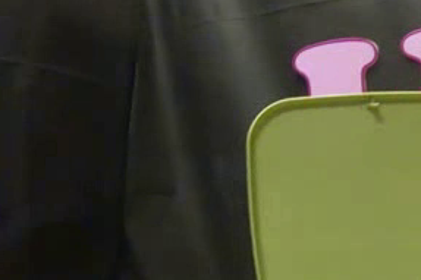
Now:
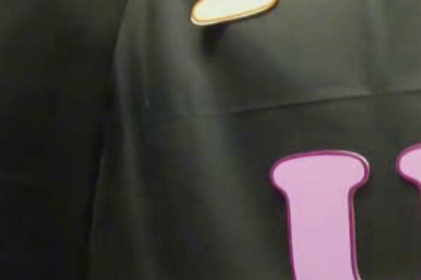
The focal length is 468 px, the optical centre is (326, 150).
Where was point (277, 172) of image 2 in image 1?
[299, 59]
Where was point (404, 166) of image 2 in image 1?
[407, 47]
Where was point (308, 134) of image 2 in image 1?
[325, 26]
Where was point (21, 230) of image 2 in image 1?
[76, 120]
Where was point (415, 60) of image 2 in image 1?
out of view
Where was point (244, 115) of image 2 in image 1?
[268, 15]
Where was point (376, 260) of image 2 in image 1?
hidden
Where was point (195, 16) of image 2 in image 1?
out of view
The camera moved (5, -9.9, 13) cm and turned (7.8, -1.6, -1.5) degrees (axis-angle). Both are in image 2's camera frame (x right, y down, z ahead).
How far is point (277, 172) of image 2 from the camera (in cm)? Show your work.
Same point in image 1: (299, 59)
Lens distortion: too large to triangulate
Depth ≈ 66.7 cm
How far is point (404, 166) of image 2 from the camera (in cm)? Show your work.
Same point in image 1: (407, 47)
Lens distortion: too large to triangulate
Depth ≈ 60.7 cm
